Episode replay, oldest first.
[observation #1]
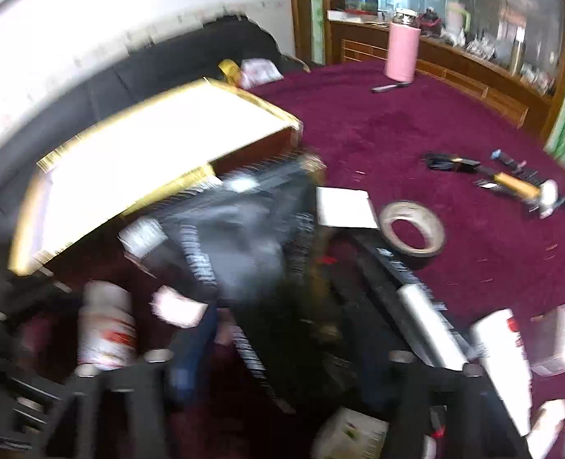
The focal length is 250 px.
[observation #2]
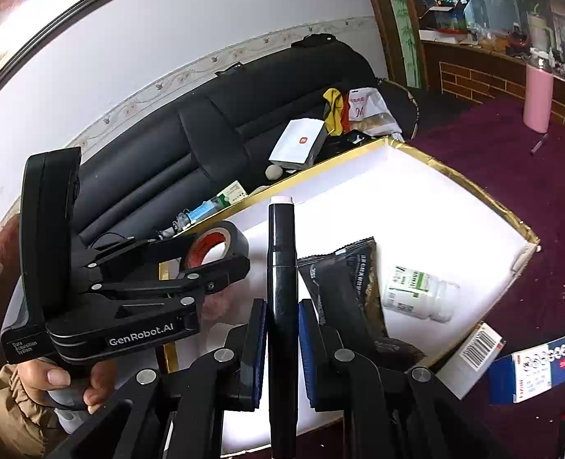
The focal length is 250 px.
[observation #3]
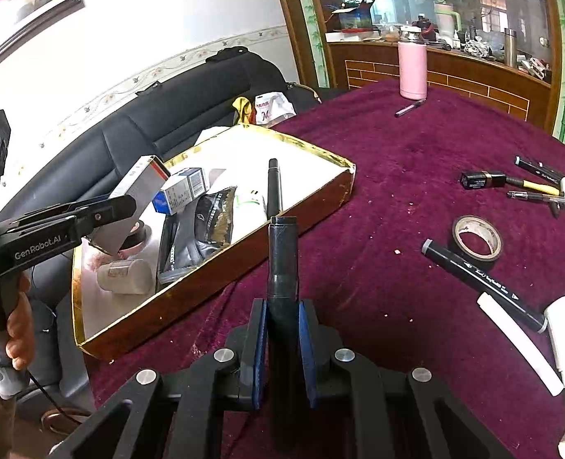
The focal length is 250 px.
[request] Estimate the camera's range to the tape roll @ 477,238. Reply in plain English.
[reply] 199 millimetres from the camera.
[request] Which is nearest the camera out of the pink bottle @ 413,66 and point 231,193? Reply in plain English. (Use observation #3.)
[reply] Looks like point 231,193.
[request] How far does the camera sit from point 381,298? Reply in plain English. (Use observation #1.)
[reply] Roughly 146 millimetres.
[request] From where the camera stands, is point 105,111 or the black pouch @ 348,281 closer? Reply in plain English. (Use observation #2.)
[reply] The closer one is the black pouch @ 348,281.
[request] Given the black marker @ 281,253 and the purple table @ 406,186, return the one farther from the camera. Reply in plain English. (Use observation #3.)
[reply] the purple table
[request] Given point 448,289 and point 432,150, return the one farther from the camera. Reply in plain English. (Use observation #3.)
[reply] Point 432,150 is deeper.
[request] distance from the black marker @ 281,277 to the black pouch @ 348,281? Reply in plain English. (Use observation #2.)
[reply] Just about 80 millimetres.
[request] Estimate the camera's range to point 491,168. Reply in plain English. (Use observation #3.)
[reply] Point 491,168 sits about 268 millimetres away.
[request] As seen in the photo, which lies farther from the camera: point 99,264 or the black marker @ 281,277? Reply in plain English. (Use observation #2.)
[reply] Point 99,264 is farther.
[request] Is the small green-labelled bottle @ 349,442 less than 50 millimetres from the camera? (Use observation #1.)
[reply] No
